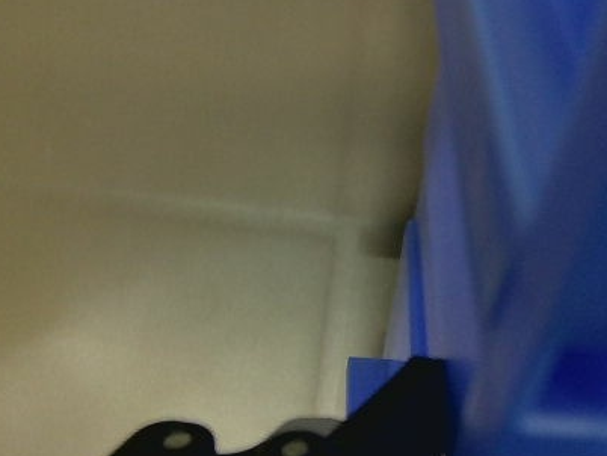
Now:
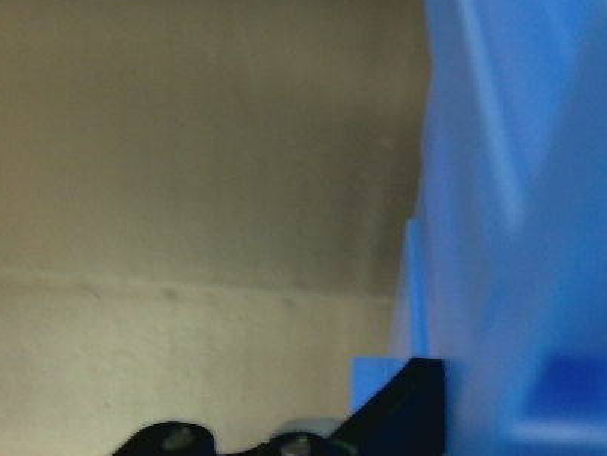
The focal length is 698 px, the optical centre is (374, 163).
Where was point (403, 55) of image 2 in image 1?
out of view
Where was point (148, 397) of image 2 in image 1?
hidden
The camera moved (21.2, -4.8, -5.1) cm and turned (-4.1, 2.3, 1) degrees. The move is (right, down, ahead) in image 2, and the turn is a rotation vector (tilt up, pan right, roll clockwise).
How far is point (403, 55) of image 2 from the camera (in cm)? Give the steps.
In image 1: out of view, so can't triangulate
Estimated depth ≈ 29.3 cm
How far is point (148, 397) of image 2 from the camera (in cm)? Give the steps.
In image 1: hidden, so can't triangulate
Estimated depth ≈ 38.0 cm
